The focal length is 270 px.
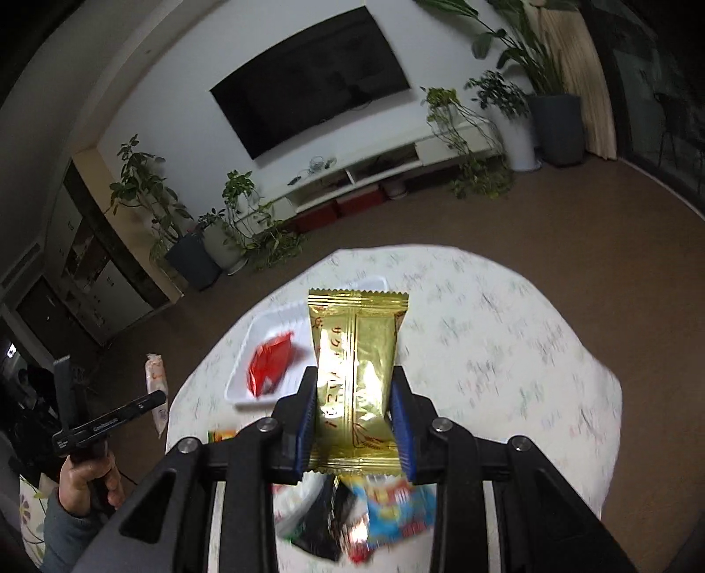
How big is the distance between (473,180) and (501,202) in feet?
0.918

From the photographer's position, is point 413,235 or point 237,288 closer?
point 413,235

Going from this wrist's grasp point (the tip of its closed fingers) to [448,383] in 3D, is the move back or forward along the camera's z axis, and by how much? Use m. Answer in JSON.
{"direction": "forward", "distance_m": 0.142}

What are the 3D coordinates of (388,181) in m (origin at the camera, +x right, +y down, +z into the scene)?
(0.256, -0.895, 1.799)

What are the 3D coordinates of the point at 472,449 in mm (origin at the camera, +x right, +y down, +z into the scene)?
(35, 43, 67)

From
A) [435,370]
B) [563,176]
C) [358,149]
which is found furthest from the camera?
[358,149]

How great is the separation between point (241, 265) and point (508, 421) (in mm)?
2403

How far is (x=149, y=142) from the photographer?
5.154 feet

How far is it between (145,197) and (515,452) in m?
2.823

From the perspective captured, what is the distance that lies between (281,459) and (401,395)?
0.053 meters

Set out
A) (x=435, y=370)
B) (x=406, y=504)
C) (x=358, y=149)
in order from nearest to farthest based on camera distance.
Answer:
(x=406, y=504) < (x=435, y=370) < (x=358, y=149)

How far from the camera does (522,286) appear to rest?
0.311m

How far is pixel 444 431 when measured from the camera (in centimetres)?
7.6

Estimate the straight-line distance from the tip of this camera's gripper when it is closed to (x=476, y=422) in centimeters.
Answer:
17.2

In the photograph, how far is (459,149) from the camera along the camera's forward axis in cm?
142.0

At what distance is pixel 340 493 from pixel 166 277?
303.5 centimetres

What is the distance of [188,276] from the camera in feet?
7.266

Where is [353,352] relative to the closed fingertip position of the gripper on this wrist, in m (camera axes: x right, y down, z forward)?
(-0.001, -0.015, -0.008)

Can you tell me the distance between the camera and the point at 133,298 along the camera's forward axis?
8.417 ft

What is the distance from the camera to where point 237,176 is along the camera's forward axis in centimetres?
187.9

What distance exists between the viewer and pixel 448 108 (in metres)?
1.352

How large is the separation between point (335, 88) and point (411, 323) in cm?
191.2

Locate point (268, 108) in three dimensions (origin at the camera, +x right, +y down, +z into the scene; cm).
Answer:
(-62.6, -144.4, 152.0)

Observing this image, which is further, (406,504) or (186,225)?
(186,225)

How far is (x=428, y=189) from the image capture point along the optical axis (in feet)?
5.848

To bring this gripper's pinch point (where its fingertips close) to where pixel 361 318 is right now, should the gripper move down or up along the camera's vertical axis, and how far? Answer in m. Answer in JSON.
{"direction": "up", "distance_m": 0.031}
